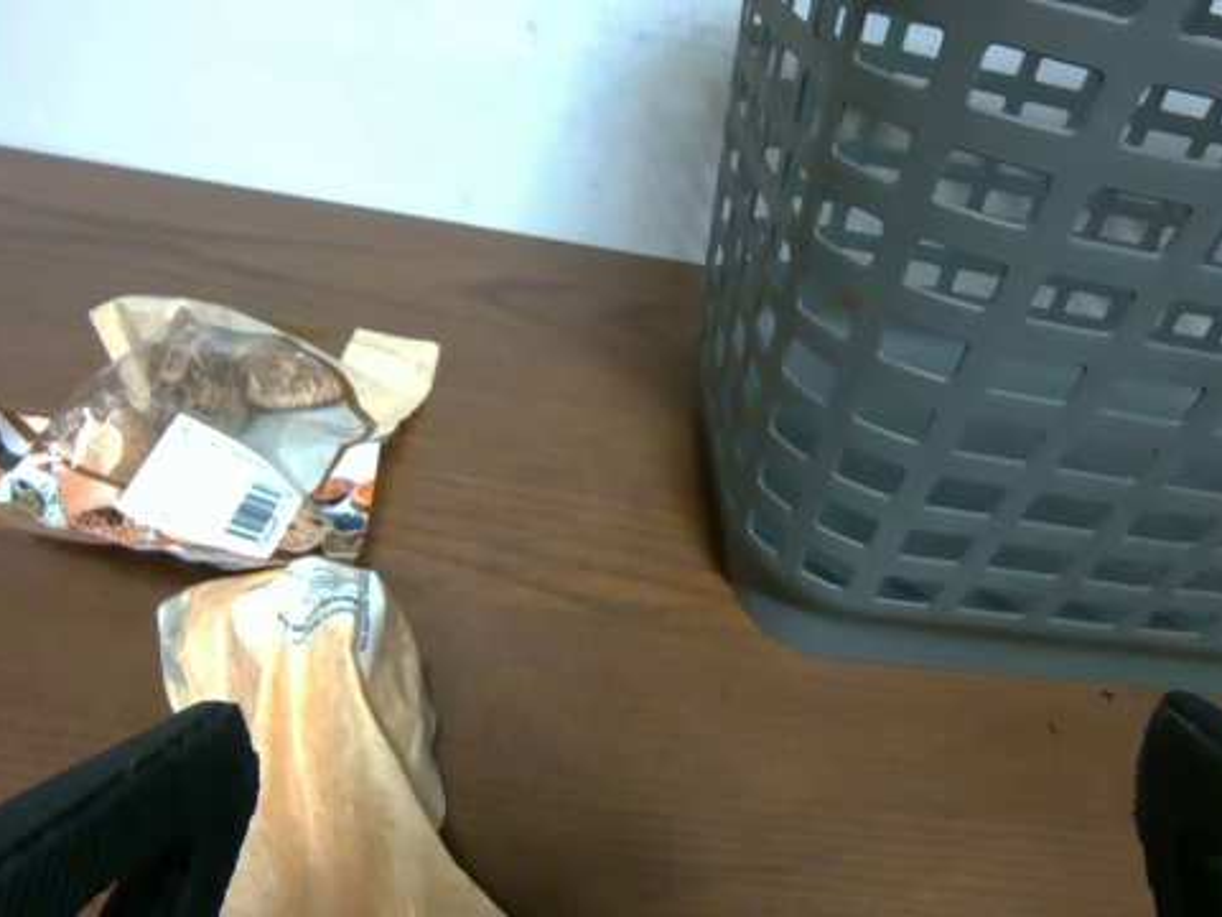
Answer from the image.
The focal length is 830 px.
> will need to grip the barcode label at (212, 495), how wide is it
About 4.9 cm across.
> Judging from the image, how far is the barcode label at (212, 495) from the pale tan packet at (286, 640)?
roughly 8.3 cm
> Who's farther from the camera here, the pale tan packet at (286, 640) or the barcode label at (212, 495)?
The barcode label is more distant.
